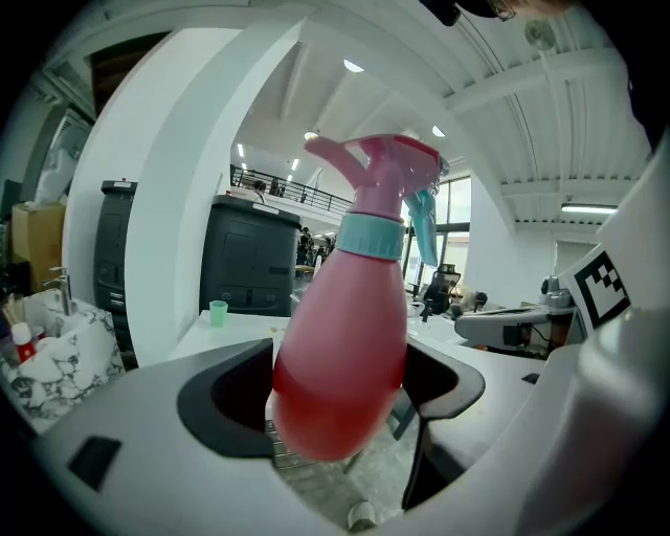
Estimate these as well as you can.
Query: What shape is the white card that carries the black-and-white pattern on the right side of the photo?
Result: Square
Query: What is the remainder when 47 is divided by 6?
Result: The remainder is 5.
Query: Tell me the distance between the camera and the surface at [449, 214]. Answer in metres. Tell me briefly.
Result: Roughly 4.82 meters from the viewpoint.
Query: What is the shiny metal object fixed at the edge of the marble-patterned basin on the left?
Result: A faucet
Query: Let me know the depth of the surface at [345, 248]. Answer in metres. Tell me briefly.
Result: Roughly 0.08 meters.
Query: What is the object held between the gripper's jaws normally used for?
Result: It is used for spraying liquid in a mist or stream.
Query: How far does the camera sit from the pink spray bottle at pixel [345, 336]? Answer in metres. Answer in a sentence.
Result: It's 0.07 meters away.
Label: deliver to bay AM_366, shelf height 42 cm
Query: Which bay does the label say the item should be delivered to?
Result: AM_366
